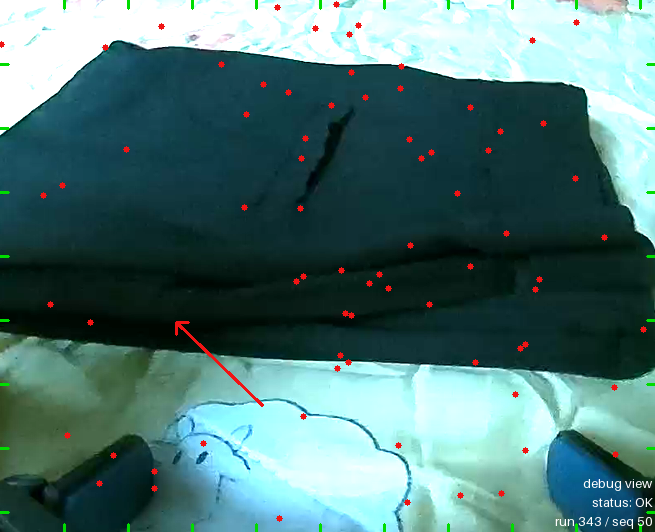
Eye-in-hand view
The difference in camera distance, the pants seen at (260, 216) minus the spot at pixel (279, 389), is 3.4 centimetres.
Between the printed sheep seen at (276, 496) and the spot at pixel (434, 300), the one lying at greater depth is the spot at pixel (434, 300).
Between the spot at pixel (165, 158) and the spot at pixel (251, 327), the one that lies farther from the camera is the spot at pixel (165, 158).
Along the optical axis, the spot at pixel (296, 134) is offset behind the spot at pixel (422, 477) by 10.2 centimetres.
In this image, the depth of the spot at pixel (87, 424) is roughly 15.0 centimetres.
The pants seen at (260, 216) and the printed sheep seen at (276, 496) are 9.1 centimetres apart.
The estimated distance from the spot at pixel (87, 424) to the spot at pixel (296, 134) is 13.8 centimetres.
